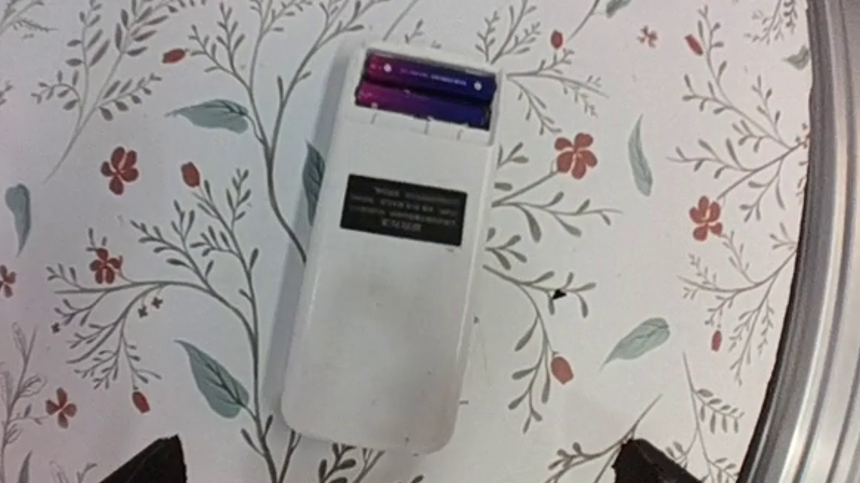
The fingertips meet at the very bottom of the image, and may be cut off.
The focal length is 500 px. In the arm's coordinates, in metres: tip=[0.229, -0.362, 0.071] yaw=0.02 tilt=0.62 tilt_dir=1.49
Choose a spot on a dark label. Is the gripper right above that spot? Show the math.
Dark label: pixel (384, 207)
Spot straight below the gripper: (388, 419)
Gap right in the image ≈ -0.001 m
Gap up in the image ≈ 0.065 m
Image right, in the arm's axes = (cos(yaw), sin(yaw)) = (cos(0.02), sin(0.02)) = (1.000, 0.020)
Image up, in the arm's axes = (-sin(yaw), cos(yaw)) = (-0.020, 1.000)
Move = gap right × image right + gap up × image up = -0.001 × (1.000, 0.020) + 0.065 × (-0.020, 1.000) = (-0.002, 0.065) m
Goal = tip + move = (0.229, -0.362) + (-0.002, 0.065) = (0.227, -0.297) m
Distance to move = √((-0.002)² + 0.065²) = 0.065 m
Lined up (within 0.02 m)? 0.065 ≥ 0.02, so no
